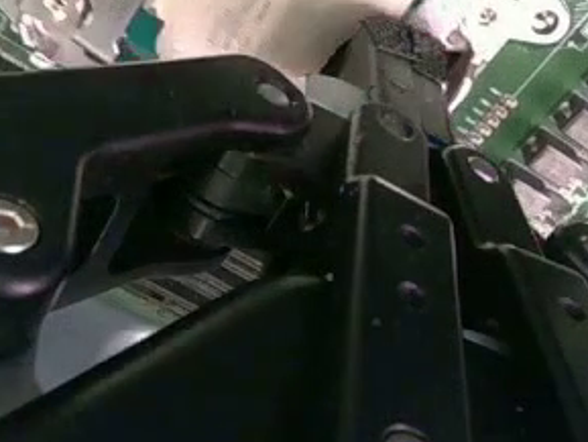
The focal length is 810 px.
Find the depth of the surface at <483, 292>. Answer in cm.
10.2 centimetres from the camera.

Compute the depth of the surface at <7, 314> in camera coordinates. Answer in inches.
It's 2.7 inches away.

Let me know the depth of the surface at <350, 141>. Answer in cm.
The depth is 11.2 centimetres.

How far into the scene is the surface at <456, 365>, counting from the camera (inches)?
Approximately 3.0 inches.

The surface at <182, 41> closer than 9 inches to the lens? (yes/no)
Yes.

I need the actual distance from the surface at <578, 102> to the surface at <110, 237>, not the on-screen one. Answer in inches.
It comes to 4.2 inches.

